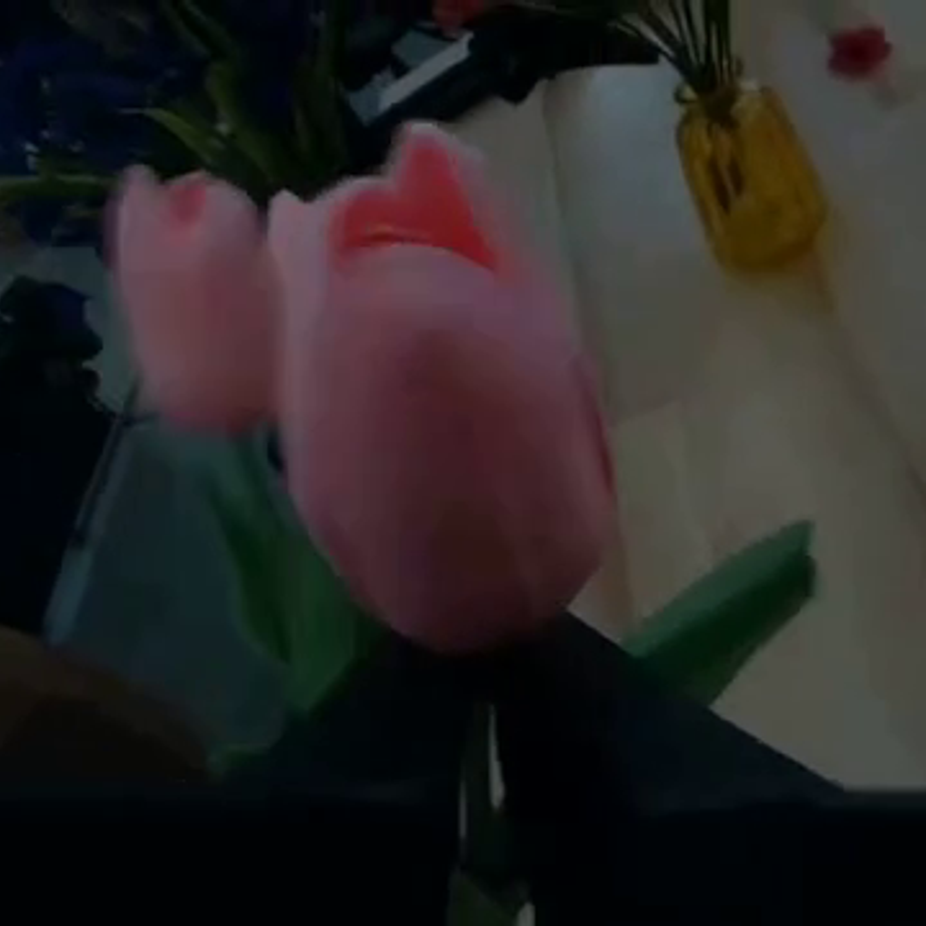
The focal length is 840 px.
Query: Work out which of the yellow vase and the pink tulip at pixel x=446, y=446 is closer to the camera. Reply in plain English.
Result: The nearer one is the pink tulip.
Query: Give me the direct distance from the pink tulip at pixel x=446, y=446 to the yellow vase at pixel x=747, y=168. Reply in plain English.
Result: They're about 443 mm apart.
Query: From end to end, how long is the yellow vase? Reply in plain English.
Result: Approximately 102 mm.
